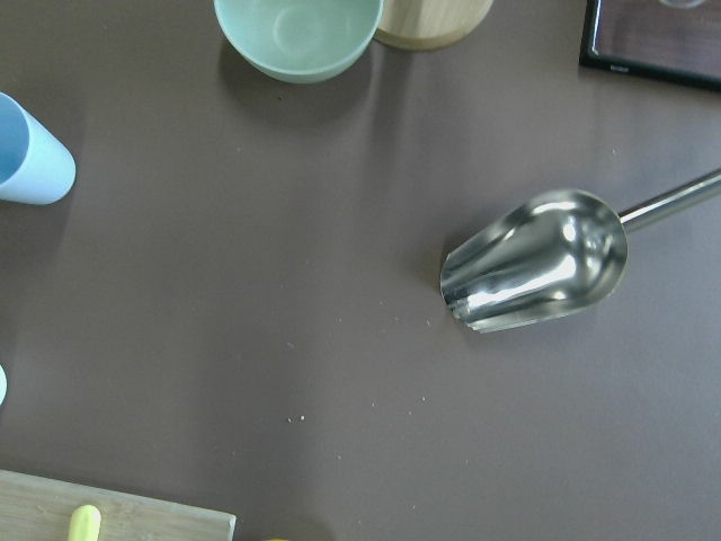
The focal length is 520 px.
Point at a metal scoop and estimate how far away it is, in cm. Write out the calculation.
Position in the image: (552, 258)
Edge pixels: (558, 191), (612, 288)
Apparent size = √((612 - 558)² + (288 - 191)²) = 111 px
Real size ≈ 9.1 cm
Depth = focal length × real size / apparent size = 520 × 9.1 / 111 = 42.6 cm
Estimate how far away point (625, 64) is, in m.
0.465
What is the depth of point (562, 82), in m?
0.471
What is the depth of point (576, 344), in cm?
44.6
